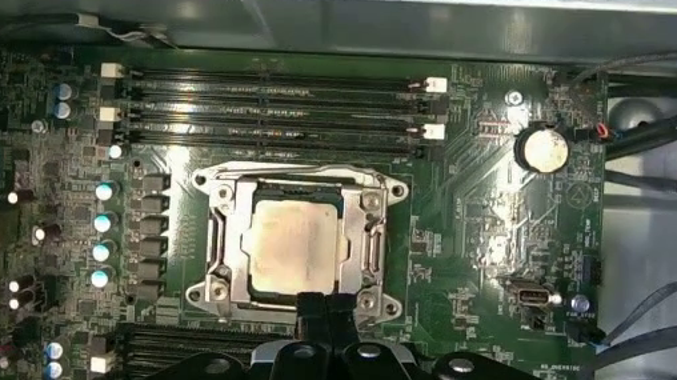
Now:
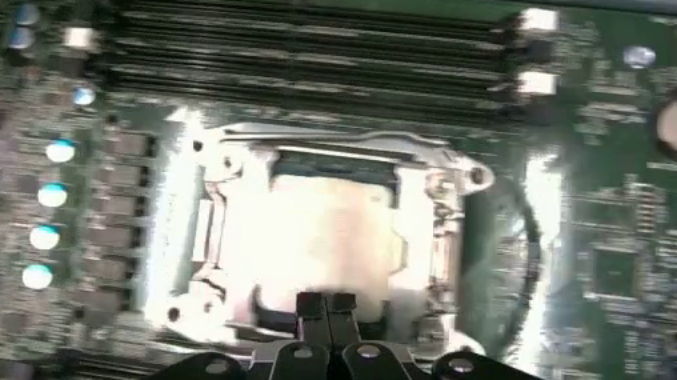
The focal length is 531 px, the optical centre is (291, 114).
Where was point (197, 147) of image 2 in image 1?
[200, 181]
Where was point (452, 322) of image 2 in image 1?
[382, 290]
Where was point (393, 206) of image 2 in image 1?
[340, 217]
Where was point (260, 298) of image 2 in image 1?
[252, 282]
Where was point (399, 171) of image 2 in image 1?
[342, 192]
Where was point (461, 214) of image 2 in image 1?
[385, 219]
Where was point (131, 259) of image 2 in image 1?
[161, 261]
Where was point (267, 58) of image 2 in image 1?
[245, 113]
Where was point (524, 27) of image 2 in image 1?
[426, 89]
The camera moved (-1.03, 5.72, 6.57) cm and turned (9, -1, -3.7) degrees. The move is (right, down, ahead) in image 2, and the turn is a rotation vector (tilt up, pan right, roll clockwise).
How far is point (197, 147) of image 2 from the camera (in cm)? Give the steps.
Same point in image 1: (200, 181)
Lens distortion: small
With the camera's turn undone = (200, 181) rotated by (-9, 1, 3.7) degrees = (200, 262)
Parallax in y = 262 - 147 = 115 px
Pixels from centre = 262 - 114 = 148 px
Depth = (focal length · move down - pixels from centre · move ahead) / parallax = (531 · 5.72 - 148 · 6.57) / 115 = (3037.32 - 972.36) / 115 = 2064.96 / 115 = 18.0 cm
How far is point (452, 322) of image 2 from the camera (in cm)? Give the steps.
Same point in image 1: (382, 290)
Lens distortion: small
With the camera's turn undone = (382, 290) rotated by (-9, 1, 3.7) degrees = (383, 396)
Parallax in y = 396 - 322 = 74 px
Pixels from centre = 396 - 114 = 282 px
Depth = (focal length · move down - pixels from centre · move ahead) / parallax = (531 · 5.72 - 282 · 6.57) / 74 = (3037.32 - 1852.74) / 74 = 1184.58 / 74 = 16.0 cm
